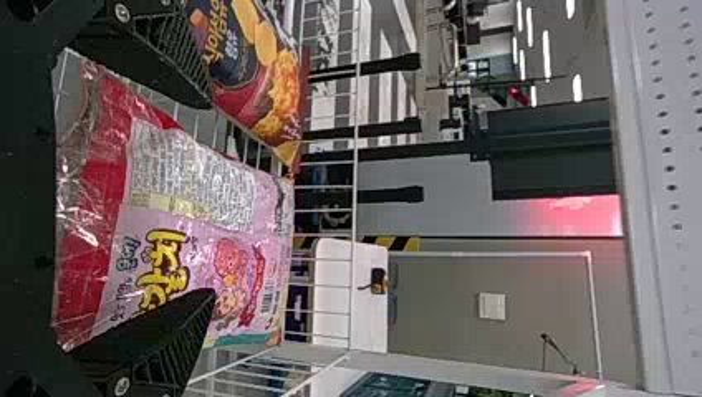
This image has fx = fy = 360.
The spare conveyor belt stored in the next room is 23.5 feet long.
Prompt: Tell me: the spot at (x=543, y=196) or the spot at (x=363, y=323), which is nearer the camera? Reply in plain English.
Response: The spot at (x=543, y=196) and the spot at (x=363, y=323) differ in depth, and the closer of them is the spot at (x=363, y=323).

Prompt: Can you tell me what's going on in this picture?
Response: A black gripper is reaching around a pink and red snack package in a white wire rack, with another snack packet beside it and an indoor space behind.

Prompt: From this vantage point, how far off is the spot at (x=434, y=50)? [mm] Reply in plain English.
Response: The depth of the spot at (x=434, y=50) is 7495 mm.

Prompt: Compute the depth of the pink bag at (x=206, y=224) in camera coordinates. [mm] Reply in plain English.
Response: From where the picture was taken, the pink bag at (x=206, y=224) is about 233 mm away.

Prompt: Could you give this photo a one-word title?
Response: Snacks

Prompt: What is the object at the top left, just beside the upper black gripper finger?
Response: It is a shiny snack packet with yellow, red and dark colours on it.

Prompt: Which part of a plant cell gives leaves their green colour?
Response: The chloroplasts

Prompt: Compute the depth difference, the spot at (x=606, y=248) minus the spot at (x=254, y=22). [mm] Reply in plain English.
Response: Seen from the camera, the spot at (x=606, y=248) lies further off than the spot at (x=254, y=22) by about 1377 mm.

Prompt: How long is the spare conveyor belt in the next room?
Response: The spare conveyor belt is 23.5 feet long.

